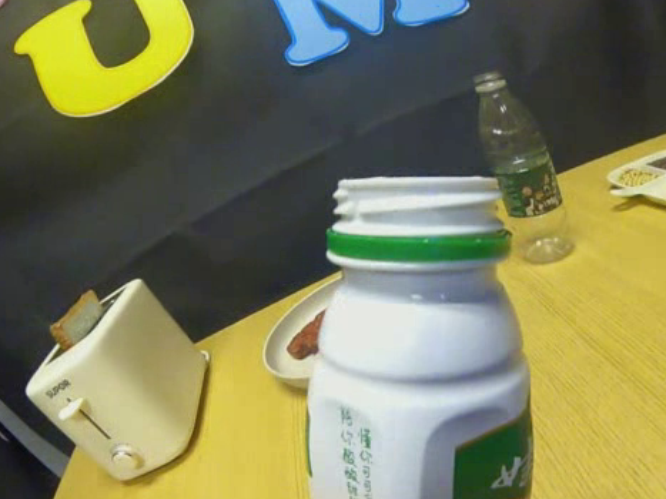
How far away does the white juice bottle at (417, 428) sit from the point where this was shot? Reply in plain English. The white juice bottle at (417, 428) sits about 7.7 cm away.
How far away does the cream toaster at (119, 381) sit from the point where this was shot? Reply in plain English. The cream toaster at (119, 381) sits about 37.7 cm away.
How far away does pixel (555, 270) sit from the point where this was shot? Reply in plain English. Pixel (555, 270) sits about 43.9 cm away.
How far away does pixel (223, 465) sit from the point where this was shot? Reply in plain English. Pixel (223, 465) sits about 36.7 cm away.
